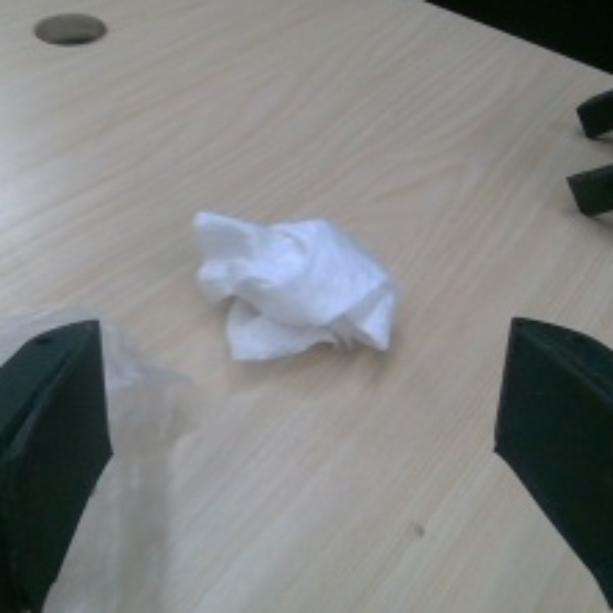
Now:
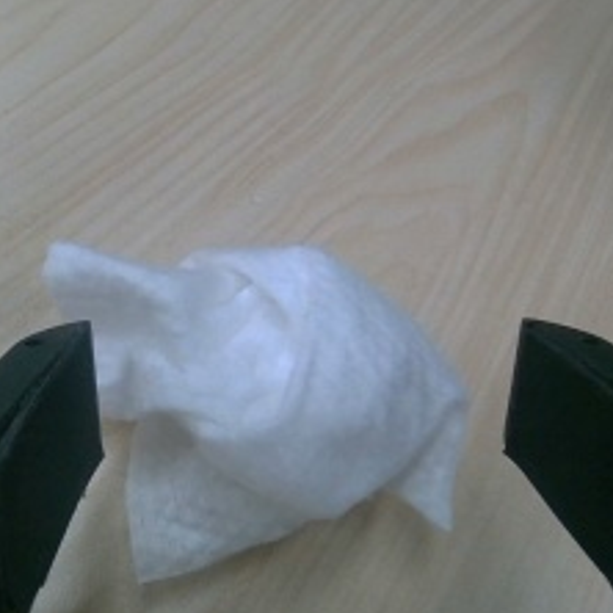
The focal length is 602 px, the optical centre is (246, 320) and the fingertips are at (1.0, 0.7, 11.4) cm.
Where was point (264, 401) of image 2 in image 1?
[294, 271]
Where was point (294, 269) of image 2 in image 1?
[309, 228]
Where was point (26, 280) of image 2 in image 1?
[173, 248]
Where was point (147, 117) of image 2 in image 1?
[234, 177]
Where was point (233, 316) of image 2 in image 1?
[281, 242]
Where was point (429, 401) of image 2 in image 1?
[371, 279]
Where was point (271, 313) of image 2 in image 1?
[298, 247]
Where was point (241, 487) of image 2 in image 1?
[282, 323]
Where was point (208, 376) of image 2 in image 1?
[267, 265]
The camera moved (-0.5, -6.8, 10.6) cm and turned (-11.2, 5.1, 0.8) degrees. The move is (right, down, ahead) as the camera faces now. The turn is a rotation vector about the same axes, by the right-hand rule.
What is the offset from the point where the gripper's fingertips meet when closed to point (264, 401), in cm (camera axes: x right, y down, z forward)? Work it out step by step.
Same point in image 1: (294, 271)
Lens distortion: small
Without the rotation = (294, 271) rotated by (11.2, -5.1, -0.8) degrees = (239, 149)
Parallax in y = 149 − 401 = -252 px
Pixels from centre = 149 − 320 = -171 px
Depth = (focal length × move down − pixels from centre × move ahead) / parallax = (602 × (-6.8) − (-171) × 10.6) / (-252) = (-4093.6 − (-1812.6)) / (-252) = -2281 / (-252) = 9.1 cm
Right of the camera = (x − centre x) × depth / focal length = (264 − 246) × 9.1 / 602 = 0.3 cm
Down from the camera = (y − centre y) × depth / focal length = (401 − 320) × 9.1 / 602 = 1.2 cm
From the fingertips = (right, down, depth) − fingertips = (0.3, 1.2, 9.1) − (1.0, 0.7, 11.4) = (-0.7, 0.5, -2.3) cm
Between the fingers? yes
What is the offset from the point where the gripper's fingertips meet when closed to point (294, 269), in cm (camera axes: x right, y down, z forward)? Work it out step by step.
Same point in image 1: (309, 228)
Lens distortion: small
Without the rotation = (309, 228) rotated by (11.2, -5.1, -0.8) degrees = (255, 102)
Parallax in y = 102 − 269 = -167 px
Pixels from centre = 102 − 320 = -218 px
Depth = (focal length × move down − pixels from centre × move ahead) / parallax = (602 × (-6.8) − (-218) × 10.6) / (-167) = (-4093.6 − (-2310.8)) / (-167) = -1782.8 / (-167) = 10.7 cm
Right of the camera = (x − centre x) × depth / focal length = (294 − 246) × 10.7 / 602 = 0.9 cm
Down from the camera = (y − centre y) × depth / focal length = (269 − 320) × 10.7 / 602 = -0.9 cm
From the fingertips = (right, down, depth) − fingertips = (0.9, -0.9, 10.7) − (1.0, 0.7, 11.4) = (-0.1, -1.6, -0.7) cm
Between the fingers? maybe
